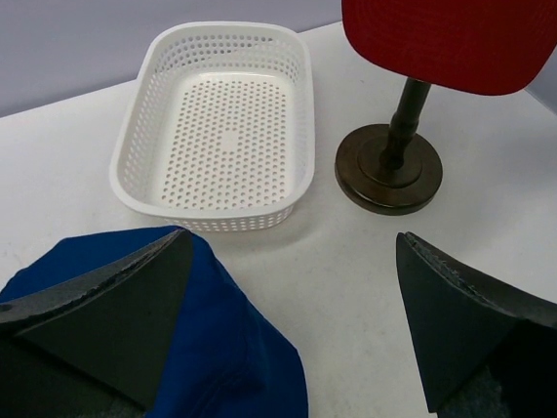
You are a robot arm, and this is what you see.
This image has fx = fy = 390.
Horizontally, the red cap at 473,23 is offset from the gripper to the right.
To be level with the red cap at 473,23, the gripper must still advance 17 cm.
